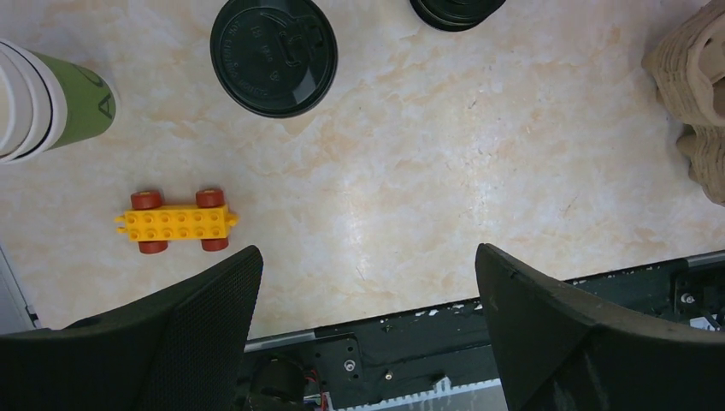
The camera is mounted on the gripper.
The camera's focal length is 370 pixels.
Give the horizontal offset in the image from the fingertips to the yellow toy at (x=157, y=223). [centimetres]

21.1 to the left

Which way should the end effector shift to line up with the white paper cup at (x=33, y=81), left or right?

left

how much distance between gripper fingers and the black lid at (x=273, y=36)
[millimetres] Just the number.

184

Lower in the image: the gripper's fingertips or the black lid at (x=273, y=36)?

the gripper's fingertips

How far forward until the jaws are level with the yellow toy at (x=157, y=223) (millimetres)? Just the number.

141

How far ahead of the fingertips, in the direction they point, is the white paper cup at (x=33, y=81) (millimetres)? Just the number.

137

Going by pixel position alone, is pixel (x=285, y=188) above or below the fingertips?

above

